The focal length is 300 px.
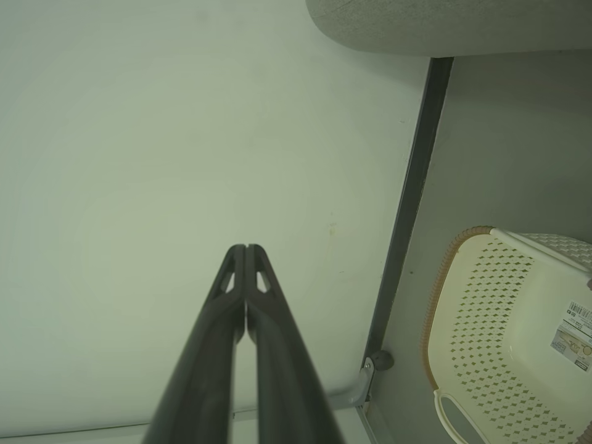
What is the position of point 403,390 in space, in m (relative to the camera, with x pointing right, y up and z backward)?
(0.310, -0.485, -0.871)

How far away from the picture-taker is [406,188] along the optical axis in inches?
29.48

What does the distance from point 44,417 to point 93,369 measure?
0.281 meters

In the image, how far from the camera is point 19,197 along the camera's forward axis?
20.43 inches

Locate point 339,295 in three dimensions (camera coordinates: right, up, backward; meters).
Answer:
(0.119, -0.205, -0.851)

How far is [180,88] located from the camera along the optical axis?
534mm

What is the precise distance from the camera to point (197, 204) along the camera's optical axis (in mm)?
633

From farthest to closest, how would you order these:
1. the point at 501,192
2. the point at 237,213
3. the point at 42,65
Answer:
the point at 237,213 → the point at 501,192 → the point at 42,65

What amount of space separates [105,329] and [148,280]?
0.190m

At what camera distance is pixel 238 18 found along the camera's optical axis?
51.7 centimetres

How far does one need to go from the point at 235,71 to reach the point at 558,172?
530 millimetres

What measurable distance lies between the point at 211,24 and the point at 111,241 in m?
0.461

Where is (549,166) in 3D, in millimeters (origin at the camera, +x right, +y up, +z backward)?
(372, 81, -485)

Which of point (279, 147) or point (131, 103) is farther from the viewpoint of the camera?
point (279, 147)

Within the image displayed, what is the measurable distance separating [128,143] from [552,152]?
0.690 m

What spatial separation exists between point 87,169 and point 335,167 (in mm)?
500

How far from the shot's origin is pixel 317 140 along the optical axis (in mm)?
648

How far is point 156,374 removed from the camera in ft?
2.620

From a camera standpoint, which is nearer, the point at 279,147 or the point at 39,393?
the point at 279,147

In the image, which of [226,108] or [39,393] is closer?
[226,108]

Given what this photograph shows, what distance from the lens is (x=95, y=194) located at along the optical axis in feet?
1.842

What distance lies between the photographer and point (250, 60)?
21.65 inches

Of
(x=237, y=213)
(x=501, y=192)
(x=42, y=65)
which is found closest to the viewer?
(x=42, y=65)
